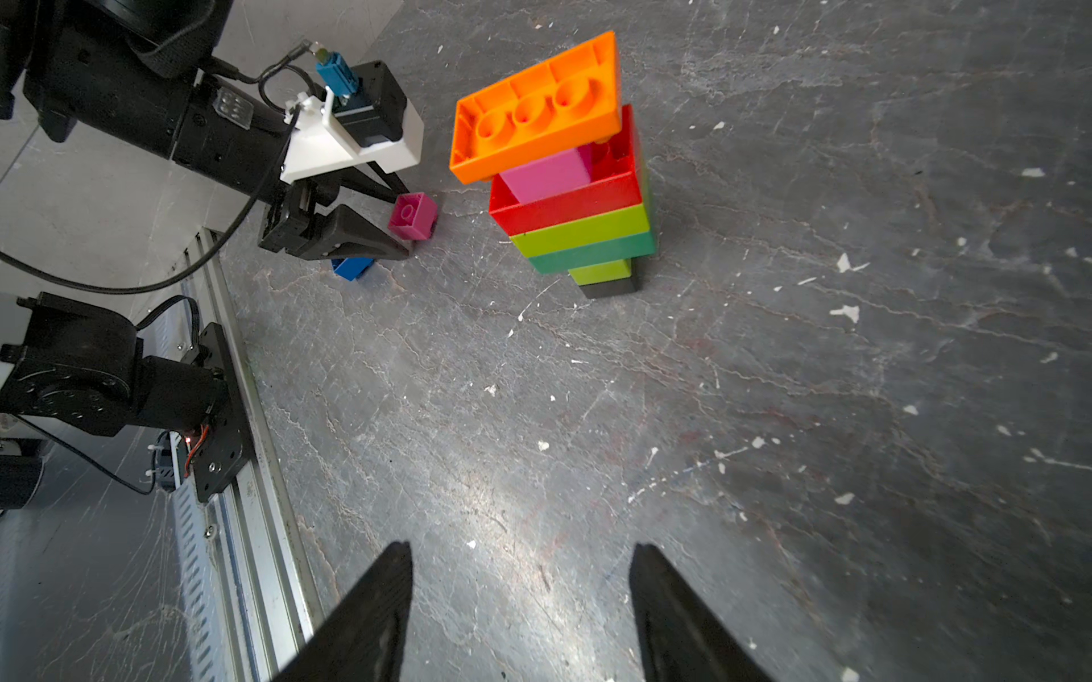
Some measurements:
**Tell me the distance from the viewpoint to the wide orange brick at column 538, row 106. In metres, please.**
about 0.135 metres

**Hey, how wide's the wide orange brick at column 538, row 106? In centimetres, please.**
about 3.2 centimetres

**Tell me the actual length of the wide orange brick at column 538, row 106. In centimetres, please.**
about 6.5 centimetres

